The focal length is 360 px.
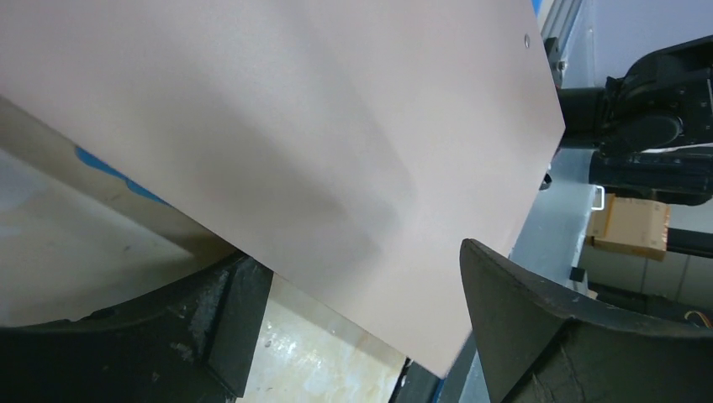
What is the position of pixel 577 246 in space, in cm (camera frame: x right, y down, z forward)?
(44.7, 9.4, 75.0)

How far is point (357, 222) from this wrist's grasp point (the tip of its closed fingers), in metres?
0.01

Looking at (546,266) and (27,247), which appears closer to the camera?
(27,247)

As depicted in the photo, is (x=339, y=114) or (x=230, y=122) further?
(x=339, y=114)

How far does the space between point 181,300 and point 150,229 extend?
0.152 feet

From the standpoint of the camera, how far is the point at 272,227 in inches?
4.91

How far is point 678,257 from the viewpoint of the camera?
2.34 meters

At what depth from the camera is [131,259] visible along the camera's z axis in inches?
4.50

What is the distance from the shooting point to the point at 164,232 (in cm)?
12.1

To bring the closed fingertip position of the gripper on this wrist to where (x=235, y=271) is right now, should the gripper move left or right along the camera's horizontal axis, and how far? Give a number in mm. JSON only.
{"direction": "left", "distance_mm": 38}

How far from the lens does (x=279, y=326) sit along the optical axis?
0.545ft

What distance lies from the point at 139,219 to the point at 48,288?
0.094ft

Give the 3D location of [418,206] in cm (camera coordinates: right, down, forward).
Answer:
(2.7, 0.2, 17.8)

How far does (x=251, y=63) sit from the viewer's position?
0.355 ft

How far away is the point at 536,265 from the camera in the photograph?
504 mm

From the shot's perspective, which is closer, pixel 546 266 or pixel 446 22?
pixel 446 22

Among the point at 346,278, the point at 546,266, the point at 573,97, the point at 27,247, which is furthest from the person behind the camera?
the point at 546,266

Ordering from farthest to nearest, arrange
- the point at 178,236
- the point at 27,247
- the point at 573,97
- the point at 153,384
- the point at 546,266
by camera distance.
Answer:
1. the point at 546,266
2. the point at 573,97
3. the point at 178,236
4. the point at 27,247
5. the point at 153,384

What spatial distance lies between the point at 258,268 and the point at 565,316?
98 mm

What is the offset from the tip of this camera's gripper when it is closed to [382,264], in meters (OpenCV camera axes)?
(0.009, 0.010, 0.020)

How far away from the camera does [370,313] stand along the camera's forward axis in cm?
17.2

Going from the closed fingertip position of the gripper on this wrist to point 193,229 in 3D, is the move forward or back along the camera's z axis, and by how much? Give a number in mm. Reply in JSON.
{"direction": "back", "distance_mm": 21}

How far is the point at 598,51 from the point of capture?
2.037 ft

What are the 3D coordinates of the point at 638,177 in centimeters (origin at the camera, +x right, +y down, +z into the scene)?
(51.0, -4.4, 66.4)

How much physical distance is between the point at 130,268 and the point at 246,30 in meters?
0.08

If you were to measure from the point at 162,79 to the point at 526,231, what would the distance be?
0.44m

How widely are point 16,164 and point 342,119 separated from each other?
9.4 centimetres
